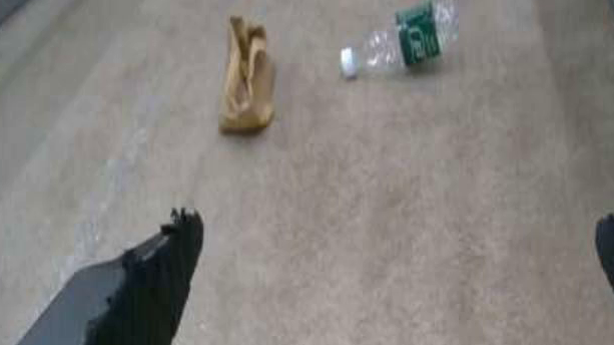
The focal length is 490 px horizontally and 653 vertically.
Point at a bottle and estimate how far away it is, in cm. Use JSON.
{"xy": [424, 32], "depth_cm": 69.1}
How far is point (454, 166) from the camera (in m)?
0.607
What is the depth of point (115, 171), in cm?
69.2
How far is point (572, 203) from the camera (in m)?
0.545
